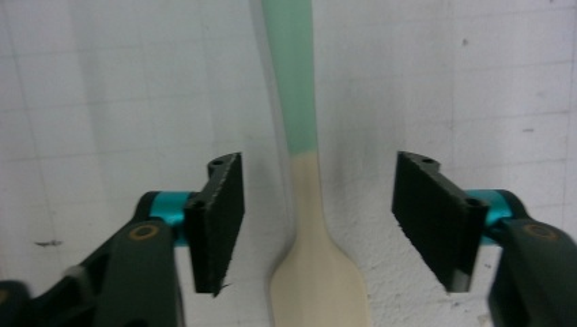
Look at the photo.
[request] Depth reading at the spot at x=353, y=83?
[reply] About 11.5 cm
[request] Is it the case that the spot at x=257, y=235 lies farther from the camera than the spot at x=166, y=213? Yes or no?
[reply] Yes
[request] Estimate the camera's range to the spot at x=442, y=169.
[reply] About 12.2 cm
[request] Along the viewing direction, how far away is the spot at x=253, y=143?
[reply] About 11.8 cm
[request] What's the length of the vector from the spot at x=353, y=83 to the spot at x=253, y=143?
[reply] About 4.5 cm
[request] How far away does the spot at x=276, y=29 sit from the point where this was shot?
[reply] About 11.1 cm
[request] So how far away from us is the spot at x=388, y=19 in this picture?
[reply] About 11.2 cm
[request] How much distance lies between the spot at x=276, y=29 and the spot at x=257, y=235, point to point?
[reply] About 8.2 cm
